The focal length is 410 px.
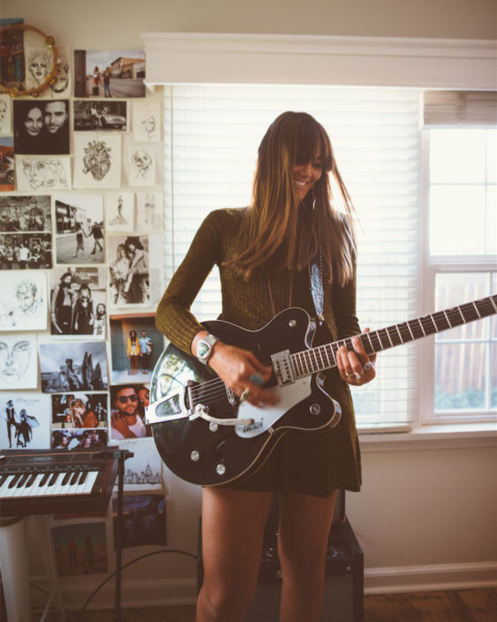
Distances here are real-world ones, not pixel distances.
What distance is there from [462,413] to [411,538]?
0.65 m

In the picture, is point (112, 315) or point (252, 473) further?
point (112, 315)

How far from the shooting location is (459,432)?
1924 mm

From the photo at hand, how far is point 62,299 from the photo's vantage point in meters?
1.82

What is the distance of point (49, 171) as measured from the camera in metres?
1.80

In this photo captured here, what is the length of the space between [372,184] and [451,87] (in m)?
0.51

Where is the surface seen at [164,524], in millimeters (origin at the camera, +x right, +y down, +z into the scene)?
(-381, 969, 1860)

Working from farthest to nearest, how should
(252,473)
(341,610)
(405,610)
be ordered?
(405,610)
(341,610)
(252,473)

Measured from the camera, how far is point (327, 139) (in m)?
1.19

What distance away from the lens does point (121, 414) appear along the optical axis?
1.84 meters

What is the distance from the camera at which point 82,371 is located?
1.82 m

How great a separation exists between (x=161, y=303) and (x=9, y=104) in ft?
4.44

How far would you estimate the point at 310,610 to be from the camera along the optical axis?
1119 millimetres

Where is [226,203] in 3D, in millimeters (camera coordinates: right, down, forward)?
(-98, -484, 1854)

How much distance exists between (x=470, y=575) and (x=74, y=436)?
1980 mm

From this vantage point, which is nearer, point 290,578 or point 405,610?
point 290,578

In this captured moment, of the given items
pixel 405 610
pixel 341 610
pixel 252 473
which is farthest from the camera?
pixel 405 610

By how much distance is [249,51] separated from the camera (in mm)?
1710

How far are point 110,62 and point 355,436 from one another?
180cm

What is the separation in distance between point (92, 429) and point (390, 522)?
1.46 meters

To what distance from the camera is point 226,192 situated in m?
1.85

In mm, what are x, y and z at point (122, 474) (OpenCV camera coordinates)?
(-441, 572, 1439)

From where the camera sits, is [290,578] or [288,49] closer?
[290,578]
